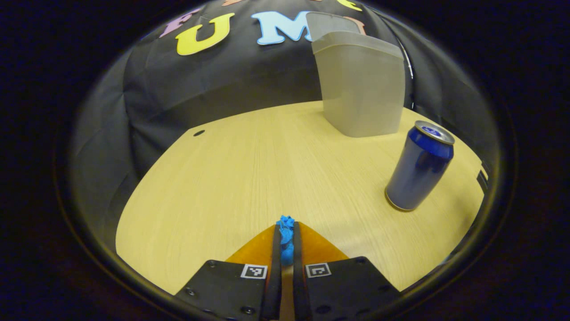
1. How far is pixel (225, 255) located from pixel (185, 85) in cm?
Straight line: 80.1 centimeters.
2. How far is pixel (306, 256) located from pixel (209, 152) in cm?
Straight line: 37.7 centimeters.
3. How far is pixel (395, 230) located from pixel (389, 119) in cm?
Straight line: 30.3 centimeters.
